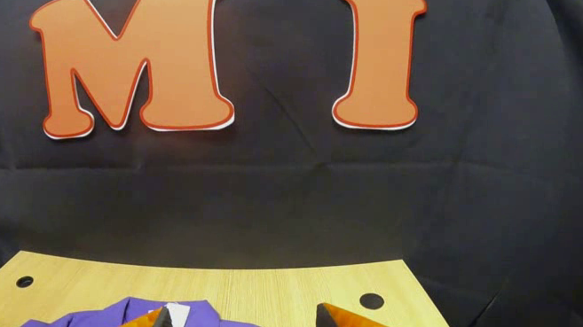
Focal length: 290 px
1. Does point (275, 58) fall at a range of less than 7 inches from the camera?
nope
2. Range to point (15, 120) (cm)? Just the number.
34.3
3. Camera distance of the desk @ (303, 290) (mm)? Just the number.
554
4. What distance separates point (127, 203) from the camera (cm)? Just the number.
47.5
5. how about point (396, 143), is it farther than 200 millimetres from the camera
yep
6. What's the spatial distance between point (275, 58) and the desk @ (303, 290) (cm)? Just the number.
51.1
